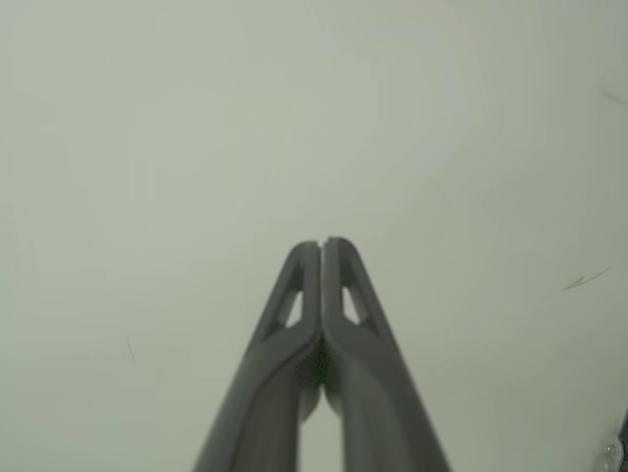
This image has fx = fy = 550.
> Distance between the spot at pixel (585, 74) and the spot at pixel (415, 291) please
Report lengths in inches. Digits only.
14.3
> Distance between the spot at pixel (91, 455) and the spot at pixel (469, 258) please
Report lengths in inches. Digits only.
29.5
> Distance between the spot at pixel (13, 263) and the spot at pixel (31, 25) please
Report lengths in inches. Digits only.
13.4
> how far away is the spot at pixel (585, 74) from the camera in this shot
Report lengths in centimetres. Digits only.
71.7
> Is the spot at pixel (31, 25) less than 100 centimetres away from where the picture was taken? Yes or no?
yes
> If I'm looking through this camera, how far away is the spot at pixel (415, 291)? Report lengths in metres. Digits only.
0.831
